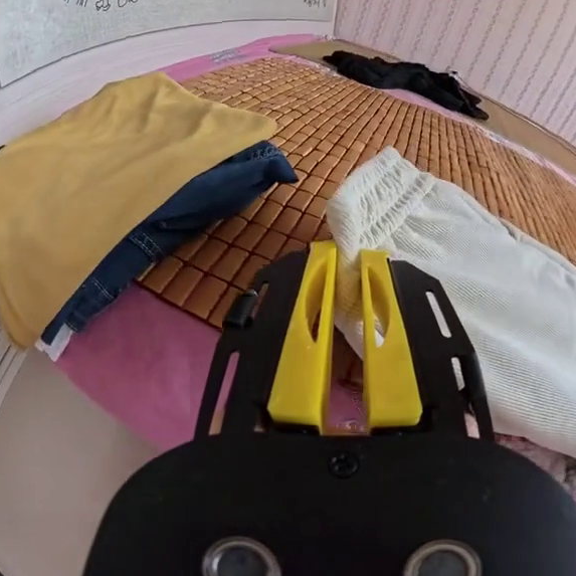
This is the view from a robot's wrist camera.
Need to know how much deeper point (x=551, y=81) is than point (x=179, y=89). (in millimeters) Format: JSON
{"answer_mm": 654}
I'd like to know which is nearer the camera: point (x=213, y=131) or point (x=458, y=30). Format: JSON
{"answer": "point (x=213, y=131)"}
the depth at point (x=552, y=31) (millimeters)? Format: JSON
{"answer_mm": 730}
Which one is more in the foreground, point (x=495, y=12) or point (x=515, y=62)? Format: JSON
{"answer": "point (x=495, y=12)"}
